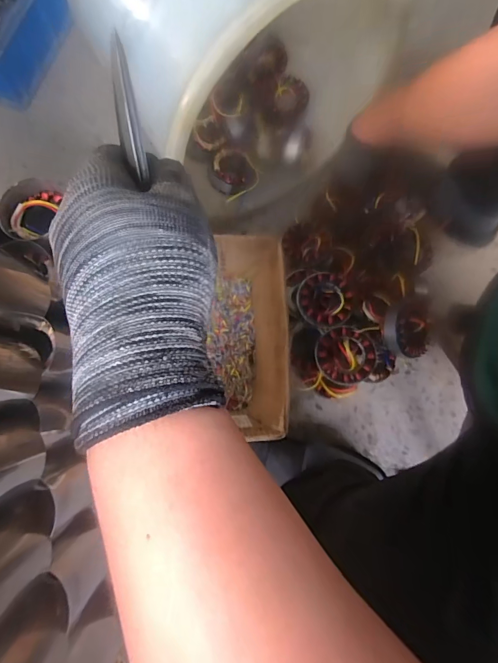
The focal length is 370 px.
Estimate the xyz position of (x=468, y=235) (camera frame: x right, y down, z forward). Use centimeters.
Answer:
(39.2, -18.2, 69.3)

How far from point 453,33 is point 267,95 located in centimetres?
79.1

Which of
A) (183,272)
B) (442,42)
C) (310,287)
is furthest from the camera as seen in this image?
(442,42)

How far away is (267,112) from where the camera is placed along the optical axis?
2.185ft

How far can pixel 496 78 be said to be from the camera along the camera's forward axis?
0.306 metres

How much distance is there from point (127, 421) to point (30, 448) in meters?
0.374

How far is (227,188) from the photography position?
0.672 meters

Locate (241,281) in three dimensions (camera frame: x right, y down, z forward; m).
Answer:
(-0.018, -0.102, 0.704)

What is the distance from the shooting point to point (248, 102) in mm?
653

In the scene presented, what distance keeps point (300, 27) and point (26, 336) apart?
66.0 centimetres

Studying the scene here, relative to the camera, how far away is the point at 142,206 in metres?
0.154

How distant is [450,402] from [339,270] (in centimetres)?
30.1

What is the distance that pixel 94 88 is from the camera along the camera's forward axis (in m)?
0.741

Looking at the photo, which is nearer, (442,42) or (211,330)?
(211,330)

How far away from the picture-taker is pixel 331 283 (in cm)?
60.3

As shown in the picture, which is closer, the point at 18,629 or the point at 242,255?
the point at 18,629

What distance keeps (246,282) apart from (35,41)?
687 mm

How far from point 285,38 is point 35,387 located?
68.6cm

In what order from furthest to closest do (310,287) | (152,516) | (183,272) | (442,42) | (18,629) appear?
(442,42) > (310,287) > (18,629) > (183,272) > (152,516)

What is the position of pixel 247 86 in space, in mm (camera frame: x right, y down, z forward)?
(-6, -463, 644)

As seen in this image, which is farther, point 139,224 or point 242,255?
point 242,255

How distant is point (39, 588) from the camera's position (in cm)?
39.4

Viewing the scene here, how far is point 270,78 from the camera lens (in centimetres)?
64.7
